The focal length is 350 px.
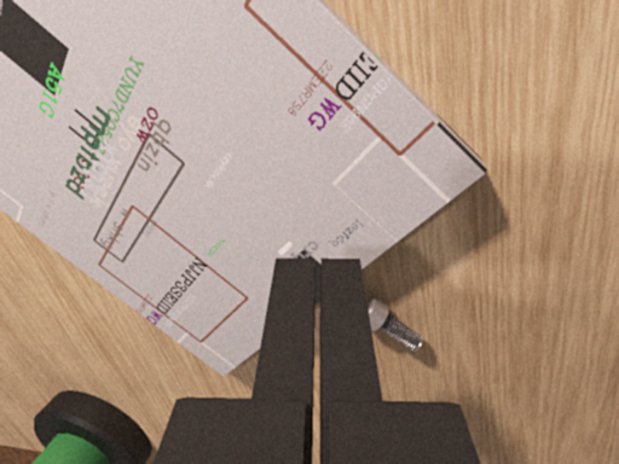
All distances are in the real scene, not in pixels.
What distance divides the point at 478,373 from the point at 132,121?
177 millimetres

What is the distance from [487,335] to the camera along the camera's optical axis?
0.147 metres

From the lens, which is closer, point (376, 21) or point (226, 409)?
point (226, 409)

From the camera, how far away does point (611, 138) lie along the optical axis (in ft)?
0.338

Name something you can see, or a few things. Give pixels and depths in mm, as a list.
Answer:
- book [212, 151]: 122 mm
- bolt [392, 325]: 146 mm

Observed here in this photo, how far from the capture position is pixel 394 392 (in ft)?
0.583

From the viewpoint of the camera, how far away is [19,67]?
125mm

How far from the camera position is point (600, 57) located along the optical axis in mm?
95

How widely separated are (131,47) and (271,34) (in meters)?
0.048

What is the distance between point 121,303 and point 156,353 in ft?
0.128

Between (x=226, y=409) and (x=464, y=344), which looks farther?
(x=464, y=344)

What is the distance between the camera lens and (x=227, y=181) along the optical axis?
0.415 ft

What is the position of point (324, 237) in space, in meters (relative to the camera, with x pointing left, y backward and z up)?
(-0.006, -0.128, -0.002)

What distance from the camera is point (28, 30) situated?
0.385 ft

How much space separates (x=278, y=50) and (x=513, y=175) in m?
0.084

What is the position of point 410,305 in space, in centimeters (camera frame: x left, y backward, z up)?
(-4.3, -14.9, -3.1)

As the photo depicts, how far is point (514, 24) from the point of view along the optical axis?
0.315 feet

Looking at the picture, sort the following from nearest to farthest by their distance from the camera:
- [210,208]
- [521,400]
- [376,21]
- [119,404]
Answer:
[376,21] → [210,208] → [521,400] → [119,404]
